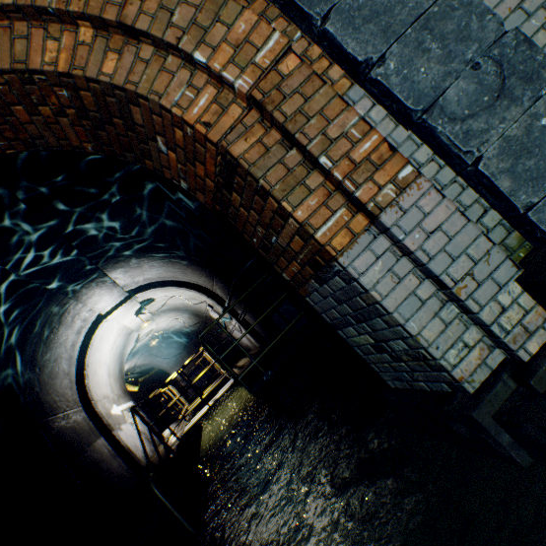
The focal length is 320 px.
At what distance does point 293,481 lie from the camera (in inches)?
155

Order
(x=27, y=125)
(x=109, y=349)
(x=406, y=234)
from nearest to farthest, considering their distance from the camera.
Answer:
(x=406, y=234) < (x=27, y=125) < (x=109, y=349)

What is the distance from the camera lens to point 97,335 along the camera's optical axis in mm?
8750

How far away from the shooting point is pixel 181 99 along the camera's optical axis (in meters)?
1.92

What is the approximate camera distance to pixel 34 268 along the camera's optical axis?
501cm

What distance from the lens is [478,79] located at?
1.65m

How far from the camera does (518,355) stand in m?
1.67

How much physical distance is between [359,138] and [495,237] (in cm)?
98

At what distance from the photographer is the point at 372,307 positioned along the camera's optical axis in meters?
1.97

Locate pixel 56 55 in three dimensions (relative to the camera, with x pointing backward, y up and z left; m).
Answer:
(-1.93, 1.33, 1.32)

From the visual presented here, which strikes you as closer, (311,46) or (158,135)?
(311,46)

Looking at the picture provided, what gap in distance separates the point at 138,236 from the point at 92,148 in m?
3.65

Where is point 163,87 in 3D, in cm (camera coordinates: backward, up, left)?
(-193, 114, 67)

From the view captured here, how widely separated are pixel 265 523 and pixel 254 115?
13.9ft

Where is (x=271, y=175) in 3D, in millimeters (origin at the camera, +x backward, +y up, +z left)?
(-1914, 595, 8)

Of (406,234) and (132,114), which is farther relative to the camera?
(132,114)

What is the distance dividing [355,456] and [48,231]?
4919 millimetres

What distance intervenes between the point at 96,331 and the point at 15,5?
26.6 ft

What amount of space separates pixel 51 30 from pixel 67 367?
7823 millimetres

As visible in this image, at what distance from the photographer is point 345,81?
190 centimetres

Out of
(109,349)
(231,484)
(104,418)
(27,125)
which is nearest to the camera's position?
(27,125)

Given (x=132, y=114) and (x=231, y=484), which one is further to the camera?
(x=231, y=484)

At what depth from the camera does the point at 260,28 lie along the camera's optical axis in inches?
70.1
